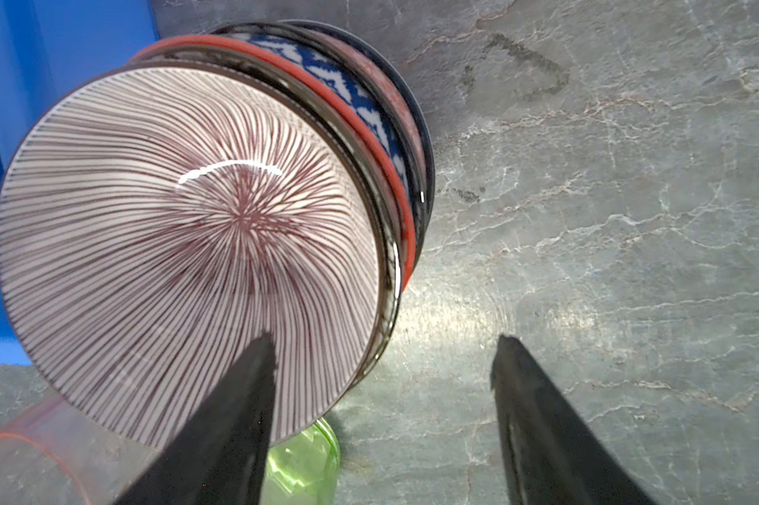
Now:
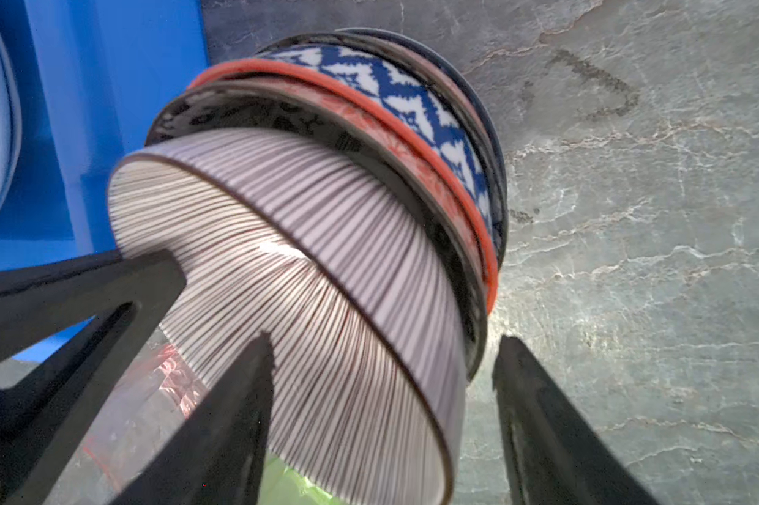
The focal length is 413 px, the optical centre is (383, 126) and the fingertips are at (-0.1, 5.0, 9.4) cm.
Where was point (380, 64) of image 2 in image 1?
[304, 46]
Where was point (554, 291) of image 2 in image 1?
[502, 266]
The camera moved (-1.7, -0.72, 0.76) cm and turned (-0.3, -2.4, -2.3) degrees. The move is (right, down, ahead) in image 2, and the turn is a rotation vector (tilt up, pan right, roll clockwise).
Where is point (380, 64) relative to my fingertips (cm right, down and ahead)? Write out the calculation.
Same point in image 1: (304, 46)
Lens distortion: small
Without the rotation = (304, 46) rotated by (0.3, 2.4, 2.3) degrees = (325, 42)
Disparity in x = 325 - 380 = -55 px
Pixels from centre = 325 - 383 = -58 px
Depth = (focal length * move right - pixels from centre * move ahead) / disparity = (413 * (-1.7) - (-58) * 0.76) / (-55) = (-702.1 - (-44.08)) / (-55) = -658.02 / (-55) = 12.0 cm
Right of the camera = (x - centre x) * depth / focal length = (380 - 383) * 12.0 / 413 = -0.1 cm
Down from the camera = (y - centre y) * depth / focal length = (64 - 126) * 12.0 / 413 = -1.8 cm
Offset = (right, down, depth) - fingertips = (-0.1, -1.8, 12.0) - (-0.1, 5.0, 9.4) = (0.0, -6.8, 2.6) cm
Between the fingers? no
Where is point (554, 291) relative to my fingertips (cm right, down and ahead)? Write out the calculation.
Same point in image 1: (502, 266)
Lens distortion: small
Without the rotation = (502, 266) rotated by (0.3, 2.4, 2.3) degrees = (515, 270)
Disparity in x = 515 - 554 = -39 px
Pixels from centre = 515 - 383 = 132 px
Depth = (focal length * move right - pixels from centre * move ahead) / disparity = (413 * (-1.7) - 132 * 0.76) / (-39) = (-702.1 - 100.32) / (-39) = -802.42 / (-39) = 20.6 cm
Right of the camera: about 8.5 cm
Down from the camera: about 7.7 cm
Offset = (right, down, depth) - fingertips = (8.5, 7.7, 20.6) - (-0.1, 5.0, 9.4) = (8.6, 2.7, 11.2) cm
Between the fingers? no
